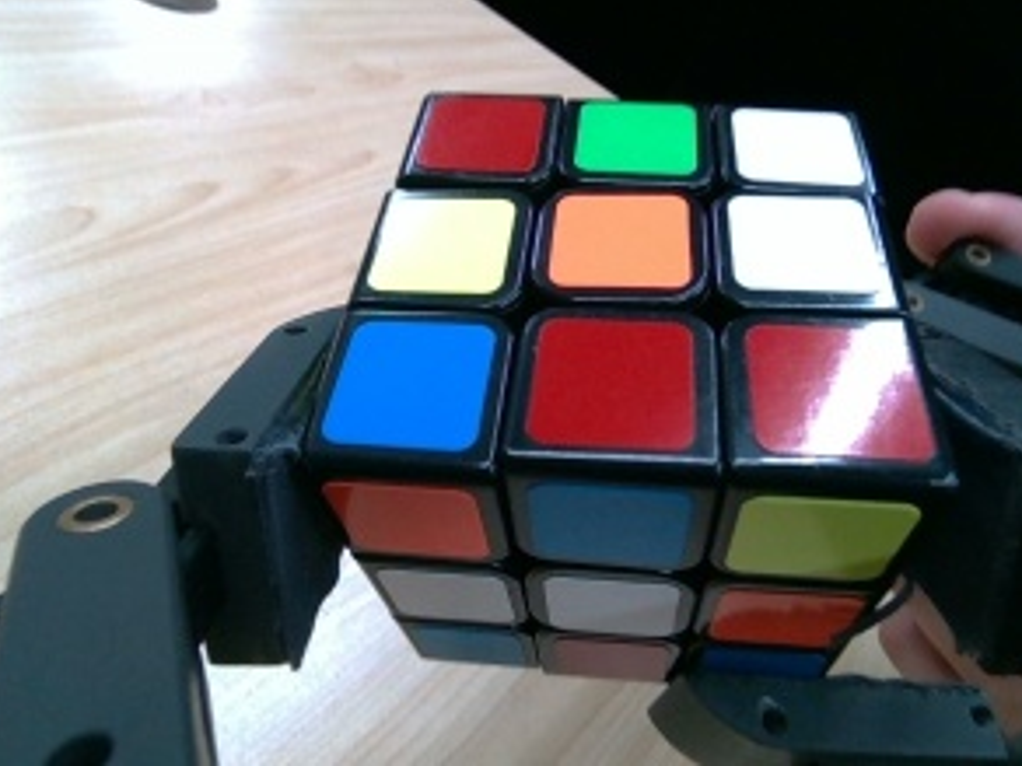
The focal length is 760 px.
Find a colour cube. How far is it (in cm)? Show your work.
Position in the image: (624, 452)
Edge pixels: (327, 373), (928, 406)
Span in pixels = √((928 - 327)² + (406 - 373)²) = 602 px
True span ≈ 5.6 cm
Depth = focal length · true span / span in pixels = 760 · 5.6 / 602 = 7.1 cm
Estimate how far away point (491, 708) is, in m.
0.191
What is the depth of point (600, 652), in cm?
9.4
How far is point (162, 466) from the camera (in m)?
0.204
